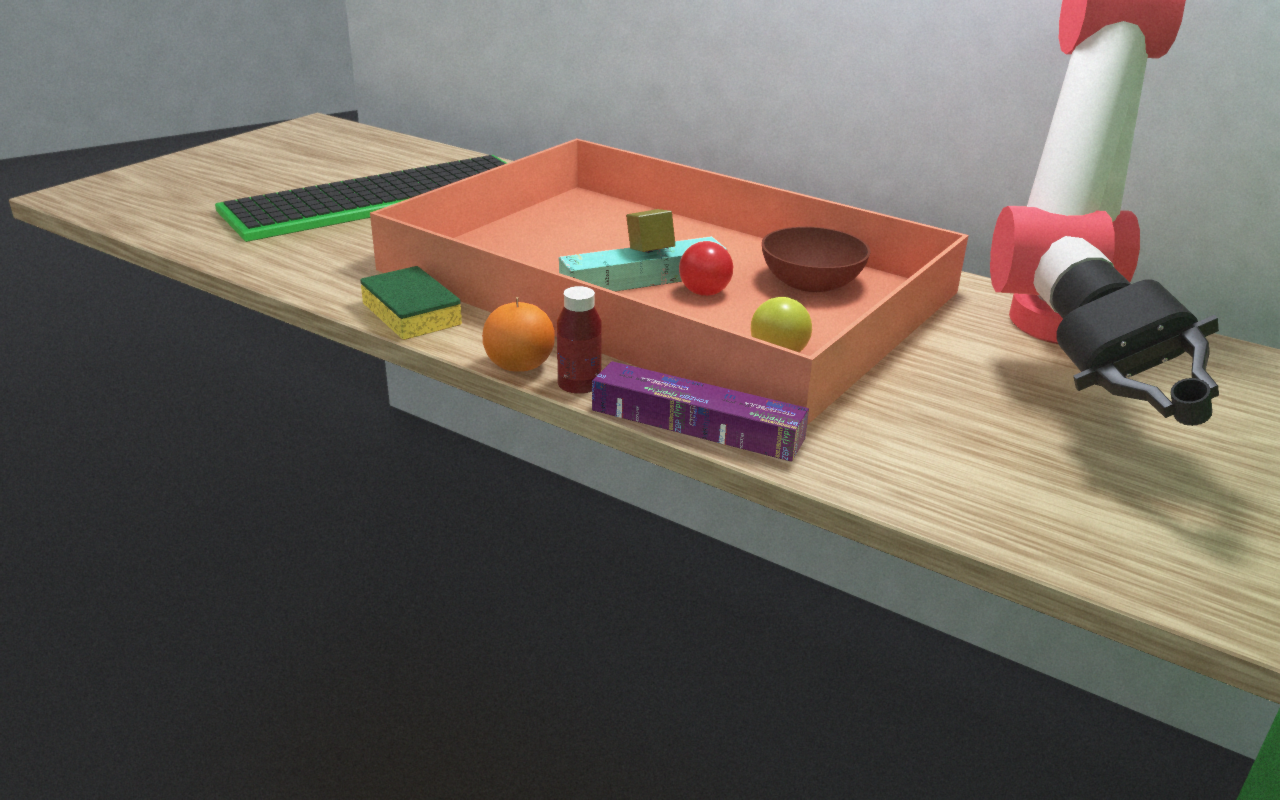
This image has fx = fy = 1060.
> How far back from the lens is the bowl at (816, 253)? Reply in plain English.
About 4.4 ft from the camera.
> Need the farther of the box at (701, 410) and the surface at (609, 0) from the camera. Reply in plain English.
My answer is the surface at (609, 0).
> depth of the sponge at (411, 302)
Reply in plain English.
3.8 ft, roughly.
